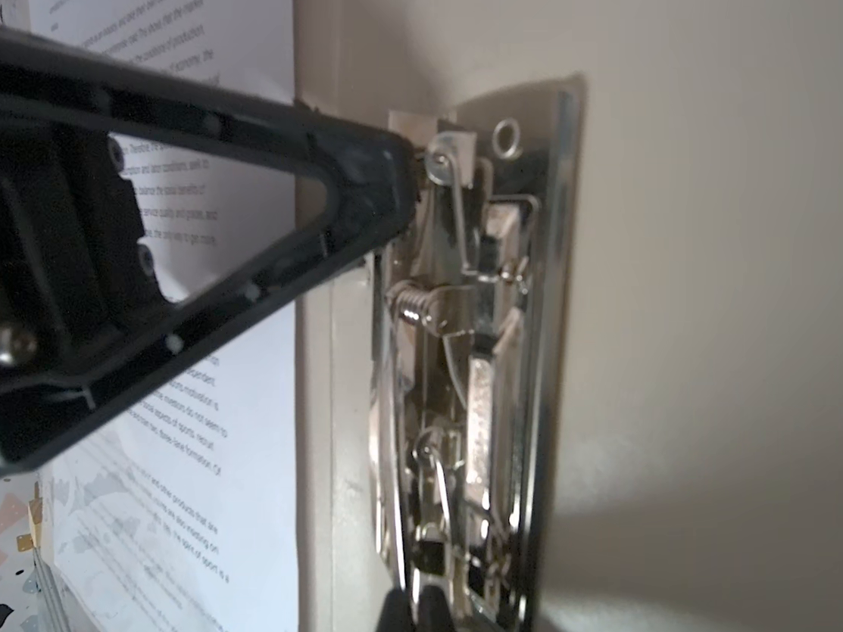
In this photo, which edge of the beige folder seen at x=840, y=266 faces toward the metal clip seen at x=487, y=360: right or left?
left

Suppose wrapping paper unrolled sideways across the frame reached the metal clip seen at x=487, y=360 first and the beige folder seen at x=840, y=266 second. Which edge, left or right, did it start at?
left

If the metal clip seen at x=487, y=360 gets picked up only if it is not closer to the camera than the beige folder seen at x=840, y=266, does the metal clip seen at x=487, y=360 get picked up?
yes

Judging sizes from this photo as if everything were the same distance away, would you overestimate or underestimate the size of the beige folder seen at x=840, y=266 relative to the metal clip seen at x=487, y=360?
overestimate

